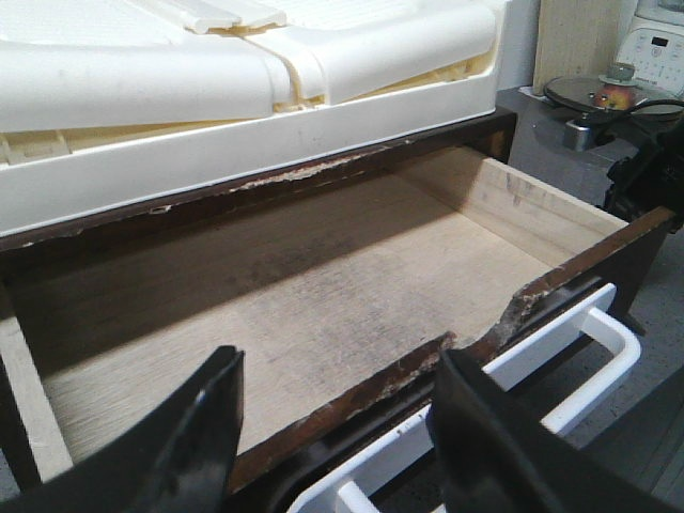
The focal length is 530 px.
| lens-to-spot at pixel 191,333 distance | 0.296 metres. |
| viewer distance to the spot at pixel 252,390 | 0.268 metres. |
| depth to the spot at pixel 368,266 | 0.356 metres. |
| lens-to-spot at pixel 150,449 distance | 0.072 metres. |
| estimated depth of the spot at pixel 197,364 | 0.278 metres. |
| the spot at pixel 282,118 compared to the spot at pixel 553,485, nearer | The spot at pixel 553,485. |
